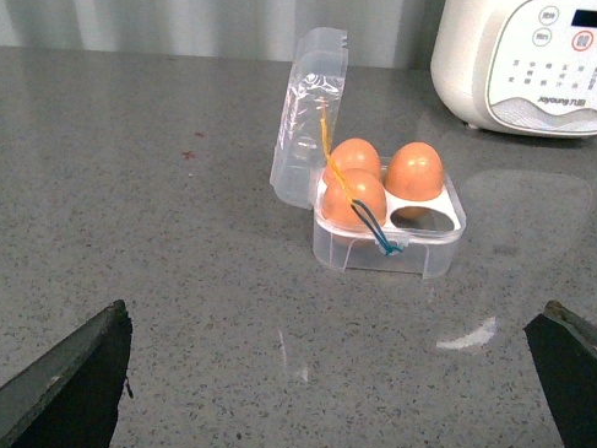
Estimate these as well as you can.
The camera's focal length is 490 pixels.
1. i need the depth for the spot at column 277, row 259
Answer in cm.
Around 33.5 centimeters.
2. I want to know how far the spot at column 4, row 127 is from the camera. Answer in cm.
49.3 centimeters or so.
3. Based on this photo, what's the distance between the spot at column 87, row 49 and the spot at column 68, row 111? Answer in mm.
Looks like 260 millimeters.
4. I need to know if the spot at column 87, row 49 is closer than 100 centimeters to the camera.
Yes.
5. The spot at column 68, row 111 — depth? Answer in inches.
Close to 21.2 inches.
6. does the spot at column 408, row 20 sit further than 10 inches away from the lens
Yes.
